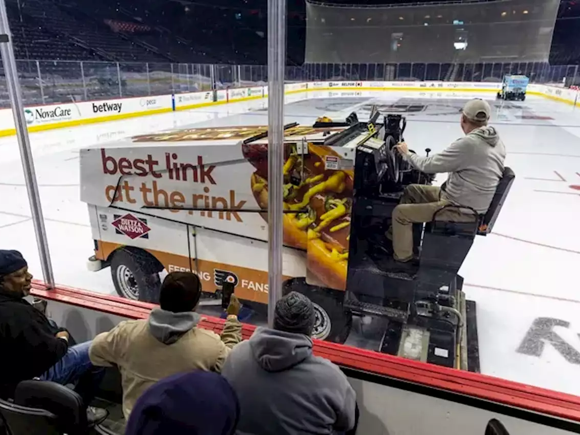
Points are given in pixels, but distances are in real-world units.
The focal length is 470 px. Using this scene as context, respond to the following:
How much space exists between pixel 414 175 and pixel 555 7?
29787mm

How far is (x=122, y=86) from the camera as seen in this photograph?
1477cm

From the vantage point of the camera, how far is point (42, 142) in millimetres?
9715

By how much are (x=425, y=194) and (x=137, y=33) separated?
85.8ft

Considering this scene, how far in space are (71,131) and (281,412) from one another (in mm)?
11830

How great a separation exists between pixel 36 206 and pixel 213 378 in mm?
1812

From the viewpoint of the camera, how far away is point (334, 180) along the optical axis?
2399 mm

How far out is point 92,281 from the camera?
3.57 m

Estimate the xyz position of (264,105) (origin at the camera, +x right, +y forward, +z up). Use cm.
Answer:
(-13, 236, 56)

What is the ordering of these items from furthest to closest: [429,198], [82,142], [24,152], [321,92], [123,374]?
[321,92]
[82,142]
[429,198]
[24,152]
[123,374]

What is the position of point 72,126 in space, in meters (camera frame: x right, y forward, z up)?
(-5.76, 12.33, 2.40)

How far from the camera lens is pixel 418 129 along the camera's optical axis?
12.3 meters

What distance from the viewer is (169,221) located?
2.93m

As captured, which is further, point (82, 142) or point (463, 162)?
point (82, 142)

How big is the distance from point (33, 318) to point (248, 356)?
3.01 ft

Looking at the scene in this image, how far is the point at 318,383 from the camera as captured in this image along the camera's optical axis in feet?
4.31

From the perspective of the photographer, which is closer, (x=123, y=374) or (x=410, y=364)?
(x=123, y=374)

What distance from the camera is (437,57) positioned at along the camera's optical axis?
1109 inches

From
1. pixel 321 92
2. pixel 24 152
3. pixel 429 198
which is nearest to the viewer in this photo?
pixel 24 152

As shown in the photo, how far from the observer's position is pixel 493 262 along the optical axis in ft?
13.7

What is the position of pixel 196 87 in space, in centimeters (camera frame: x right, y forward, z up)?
(-372, 1860, 515)

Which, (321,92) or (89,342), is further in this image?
(321,92)

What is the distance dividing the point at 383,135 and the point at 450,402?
181cm
